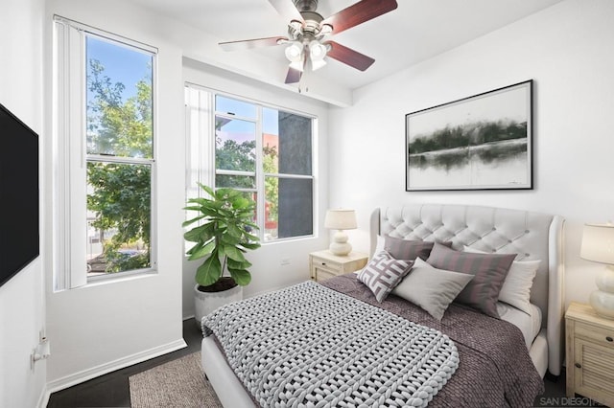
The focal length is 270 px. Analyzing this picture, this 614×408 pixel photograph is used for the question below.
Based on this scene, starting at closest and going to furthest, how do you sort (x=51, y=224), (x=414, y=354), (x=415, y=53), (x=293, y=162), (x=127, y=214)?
1. (x=414, y=354)
2. (x=51, y=224)
3. (x=127, y=214)
4. (x=415, y=53)
5. (x=293, y=162)

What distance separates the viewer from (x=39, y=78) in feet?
5.58

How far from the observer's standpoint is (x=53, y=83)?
186cm

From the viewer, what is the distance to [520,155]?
229 cm

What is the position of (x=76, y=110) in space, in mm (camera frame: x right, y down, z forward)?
(-1696, -687, 1962)

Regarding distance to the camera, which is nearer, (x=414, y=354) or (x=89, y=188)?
(x=414, y=354)

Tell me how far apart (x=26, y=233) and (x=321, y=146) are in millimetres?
3354

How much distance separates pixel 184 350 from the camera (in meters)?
2.38

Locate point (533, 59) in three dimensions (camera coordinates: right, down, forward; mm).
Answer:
(1886, -1200, 2219)

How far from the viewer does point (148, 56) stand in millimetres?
2324

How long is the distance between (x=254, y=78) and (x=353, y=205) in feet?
6.77

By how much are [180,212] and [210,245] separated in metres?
0.44

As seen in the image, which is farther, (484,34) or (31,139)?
(484,34)

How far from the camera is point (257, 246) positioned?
291 centimetres

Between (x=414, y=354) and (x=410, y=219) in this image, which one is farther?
(x=410, y=219)

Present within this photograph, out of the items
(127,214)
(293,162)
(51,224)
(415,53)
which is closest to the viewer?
(51,224)

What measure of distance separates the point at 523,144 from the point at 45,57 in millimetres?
3677

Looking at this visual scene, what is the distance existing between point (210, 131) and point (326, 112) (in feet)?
6.05

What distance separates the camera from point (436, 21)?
2297 mm

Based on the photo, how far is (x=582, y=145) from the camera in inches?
79.1

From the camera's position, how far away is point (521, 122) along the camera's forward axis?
228cm

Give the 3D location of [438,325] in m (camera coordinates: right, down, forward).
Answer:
(0.83, 0.77, 1.69)

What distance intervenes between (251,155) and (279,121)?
66cm
